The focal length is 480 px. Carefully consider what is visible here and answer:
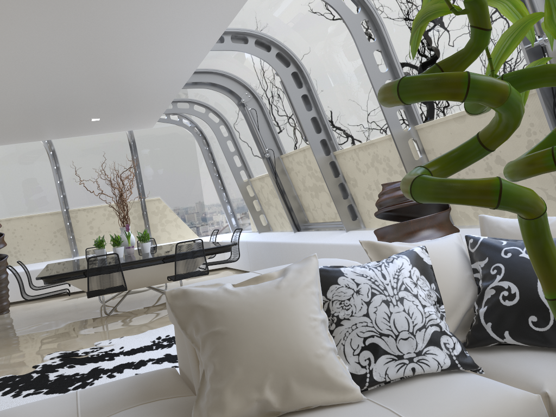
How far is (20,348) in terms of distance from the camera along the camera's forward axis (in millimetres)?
5459

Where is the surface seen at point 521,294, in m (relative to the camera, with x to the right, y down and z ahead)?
(0.94, 0.33, 1.85)

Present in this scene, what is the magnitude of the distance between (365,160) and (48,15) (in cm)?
341

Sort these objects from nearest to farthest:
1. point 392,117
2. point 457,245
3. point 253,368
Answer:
point 253,368 < point 457,245 < point 392,117

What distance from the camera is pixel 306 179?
6914 millimetres

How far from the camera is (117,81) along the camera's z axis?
5.69 m

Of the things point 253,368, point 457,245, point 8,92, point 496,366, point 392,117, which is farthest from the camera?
point 8,92

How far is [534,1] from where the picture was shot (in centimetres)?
293

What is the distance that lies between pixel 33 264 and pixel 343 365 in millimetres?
9691

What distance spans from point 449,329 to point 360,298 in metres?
0.46

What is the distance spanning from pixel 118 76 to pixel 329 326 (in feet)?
15.2

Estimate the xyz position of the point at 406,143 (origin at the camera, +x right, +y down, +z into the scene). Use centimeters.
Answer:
(122, -62, 457)

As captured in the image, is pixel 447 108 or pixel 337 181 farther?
pixel 337 181

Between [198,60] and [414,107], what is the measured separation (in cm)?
241

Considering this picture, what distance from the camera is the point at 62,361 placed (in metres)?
4.57

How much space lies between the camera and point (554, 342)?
1.77 m

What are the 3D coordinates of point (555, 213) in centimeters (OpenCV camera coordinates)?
(212, 4, 368)

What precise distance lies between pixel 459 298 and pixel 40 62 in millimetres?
4481

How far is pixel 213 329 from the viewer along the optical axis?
165 cm

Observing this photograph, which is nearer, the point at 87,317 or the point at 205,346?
the point at 205,346

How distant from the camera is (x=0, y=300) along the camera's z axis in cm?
833

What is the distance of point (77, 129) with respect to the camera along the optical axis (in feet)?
26.0

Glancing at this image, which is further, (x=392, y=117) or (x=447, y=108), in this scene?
(x=392, y=117)
